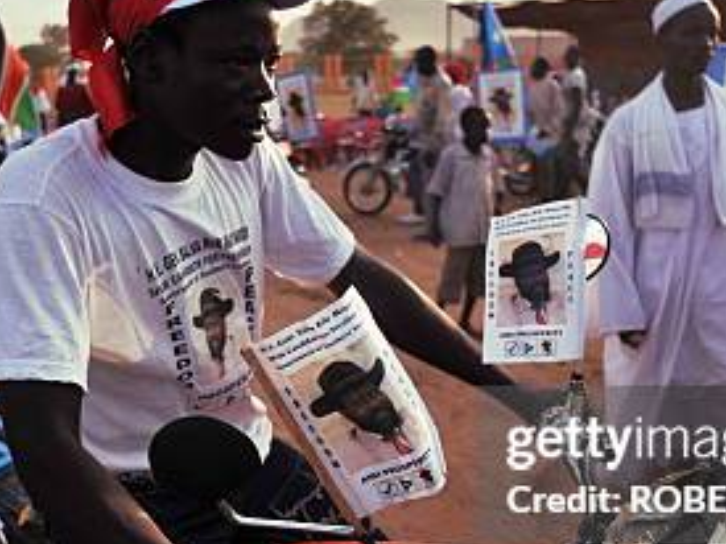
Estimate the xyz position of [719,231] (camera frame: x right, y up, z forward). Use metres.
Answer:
(1.45, 0.16, 3.74)

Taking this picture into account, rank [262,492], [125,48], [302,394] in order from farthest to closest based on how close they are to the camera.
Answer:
[262,492], [125,48], [302,394]

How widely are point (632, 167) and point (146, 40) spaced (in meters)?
2.52

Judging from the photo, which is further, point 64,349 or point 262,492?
point 262,492

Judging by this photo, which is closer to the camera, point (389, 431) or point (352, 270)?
point (389, 431)

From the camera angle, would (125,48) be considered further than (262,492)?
No

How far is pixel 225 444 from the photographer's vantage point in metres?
1.35

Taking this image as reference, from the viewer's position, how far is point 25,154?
1.78 metres

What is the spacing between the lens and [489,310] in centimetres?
172

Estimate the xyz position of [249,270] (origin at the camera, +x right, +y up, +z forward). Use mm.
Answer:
(-272, 2, 2148)

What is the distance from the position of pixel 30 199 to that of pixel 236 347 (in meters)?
0.62

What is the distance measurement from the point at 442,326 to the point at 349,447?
33.7 inches

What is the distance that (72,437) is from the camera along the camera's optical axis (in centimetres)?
153

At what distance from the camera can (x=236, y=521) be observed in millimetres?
1502

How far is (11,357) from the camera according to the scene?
1528 mm

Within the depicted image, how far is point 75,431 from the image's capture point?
155cm

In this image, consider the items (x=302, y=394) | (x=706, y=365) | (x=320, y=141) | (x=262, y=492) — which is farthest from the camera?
(x=320, y=141)

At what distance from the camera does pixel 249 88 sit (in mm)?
1775

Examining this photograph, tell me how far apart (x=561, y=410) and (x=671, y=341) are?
2.29 meters

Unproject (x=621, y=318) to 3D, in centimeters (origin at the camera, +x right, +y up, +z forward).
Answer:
(107, -19, 380)

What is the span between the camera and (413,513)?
176 inches

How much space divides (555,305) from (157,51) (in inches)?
36.0

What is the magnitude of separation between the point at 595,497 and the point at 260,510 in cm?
93
